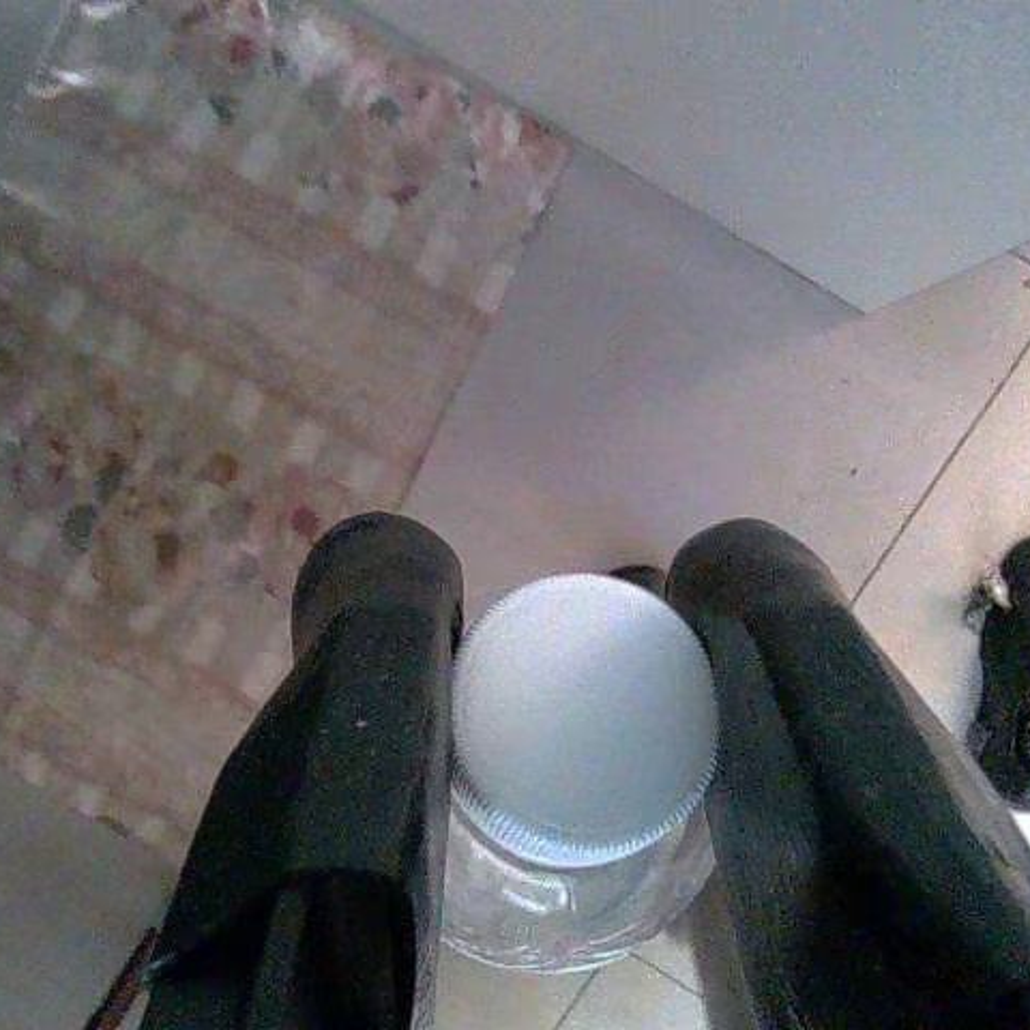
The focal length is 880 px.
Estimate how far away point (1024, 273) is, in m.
0.593
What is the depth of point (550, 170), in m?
0.603
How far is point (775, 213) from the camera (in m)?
0.517
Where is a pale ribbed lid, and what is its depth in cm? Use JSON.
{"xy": [582, 692], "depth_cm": 8.2}
